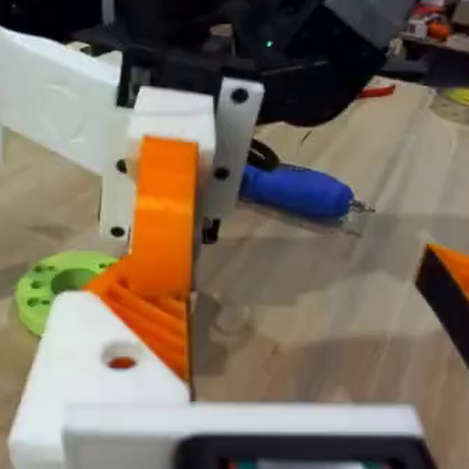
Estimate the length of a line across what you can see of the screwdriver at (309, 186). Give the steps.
Real span ≈ 4.7 cm
Opposite edges: (303, 217), (313, 170)
Span in pixels = √((313 − 303)² + (217 − 170)²) = 48 px
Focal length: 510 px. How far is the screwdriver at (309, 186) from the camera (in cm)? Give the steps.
Distance from the camera = focal length × real span / span in pixels = 510 × 4.7 / 48 = 49.9 cm
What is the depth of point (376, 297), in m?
0.427
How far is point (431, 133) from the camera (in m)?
0.725
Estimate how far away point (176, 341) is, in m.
0.110
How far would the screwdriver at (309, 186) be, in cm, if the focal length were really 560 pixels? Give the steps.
Distance from the camera = focal length × real span / span in pixels = 560 × 4.7 / 48 = 54.8 cm
